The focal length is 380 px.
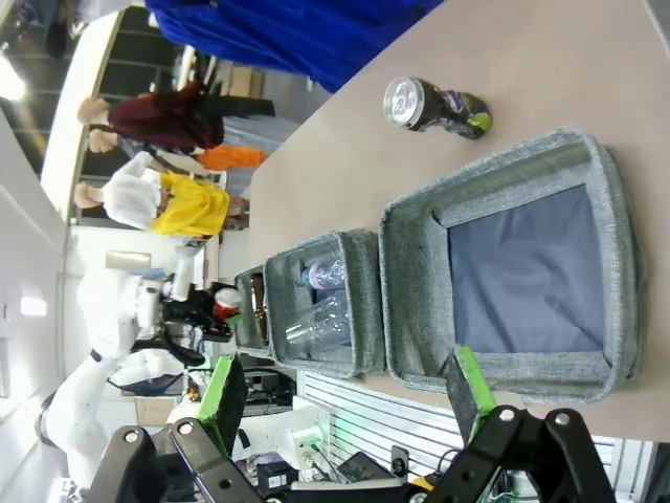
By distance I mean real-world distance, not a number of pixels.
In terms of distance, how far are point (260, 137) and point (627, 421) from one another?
97.75 inches

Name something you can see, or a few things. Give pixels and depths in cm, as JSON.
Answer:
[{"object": "dark can", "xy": [434, 108], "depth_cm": 37.3}]

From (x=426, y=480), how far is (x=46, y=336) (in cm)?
473.8

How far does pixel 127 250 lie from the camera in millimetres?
5243

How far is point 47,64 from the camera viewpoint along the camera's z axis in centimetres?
340.6

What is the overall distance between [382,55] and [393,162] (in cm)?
22.1

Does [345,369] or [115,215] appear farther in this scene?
[115,215]

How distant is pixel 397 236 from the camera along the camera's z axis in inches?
18.70

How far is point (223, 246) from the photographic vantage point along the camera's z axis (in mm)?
2779

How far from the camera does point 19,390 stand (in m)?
2.538

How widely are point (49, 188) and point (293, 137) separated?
491.6 cm

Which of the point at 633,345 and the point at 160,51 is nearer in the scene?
the point at 633,345

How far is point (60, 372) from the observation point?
3.958m

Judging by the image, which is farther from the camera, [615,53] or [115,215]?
[115,215]

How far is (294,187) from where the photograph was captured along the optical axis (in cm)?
92.9

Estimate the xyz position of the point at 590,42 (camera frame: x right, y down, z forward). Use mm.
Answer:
(270, -230, 288)

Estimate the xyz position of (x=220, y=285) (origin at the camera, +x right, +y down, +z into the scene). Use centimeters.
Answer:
(-23.5, 5.3, 74.7)

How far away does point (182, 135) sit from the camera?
1892mm
